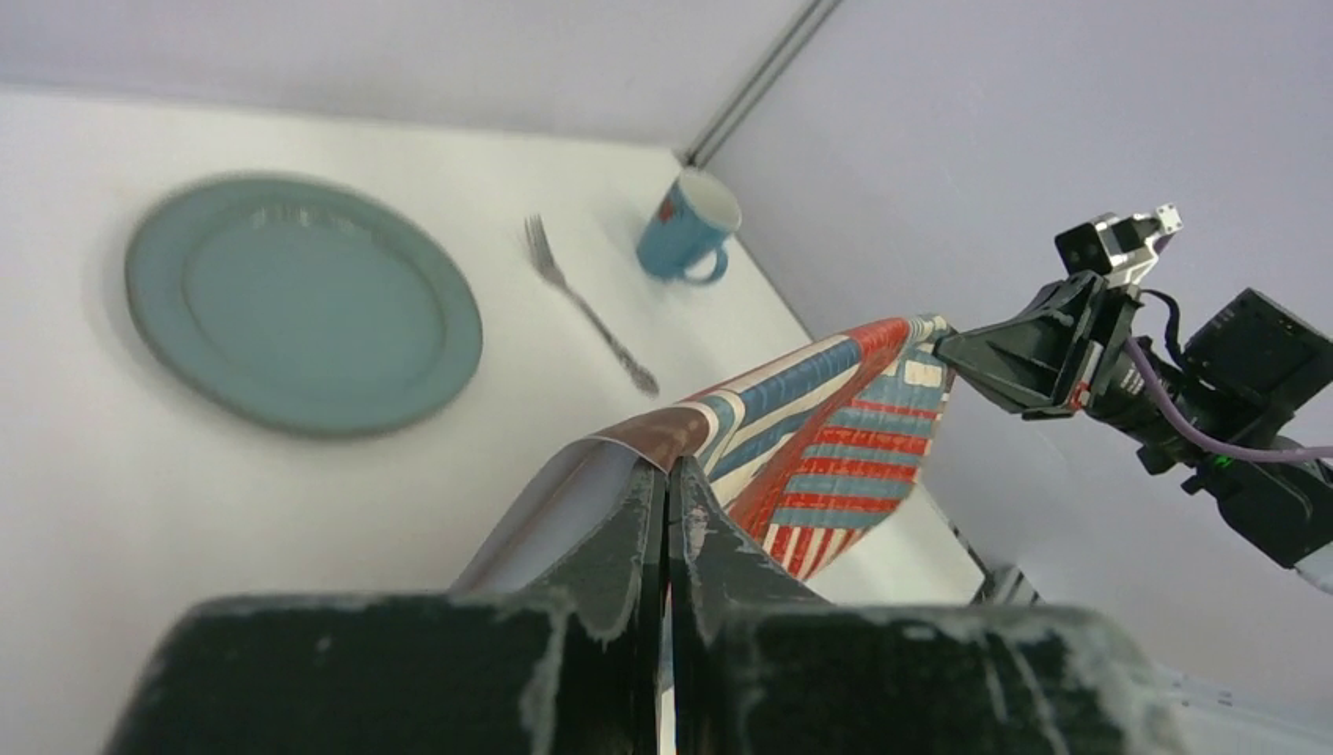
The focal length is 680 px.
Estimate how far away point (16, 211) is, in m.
0.39
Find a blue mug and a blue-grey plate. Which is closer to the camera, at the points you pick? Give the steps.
Blue mug: at (697, 219), depth ≈ 68.1 cm
Blue-grey plate: at (302, 305), depth ≈ 46.2 cm
Comparison: 46.2 < 68.1
Closer: blue-grey plate
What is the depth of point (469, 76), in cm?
66.3
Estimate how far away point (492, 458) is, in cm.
49.1
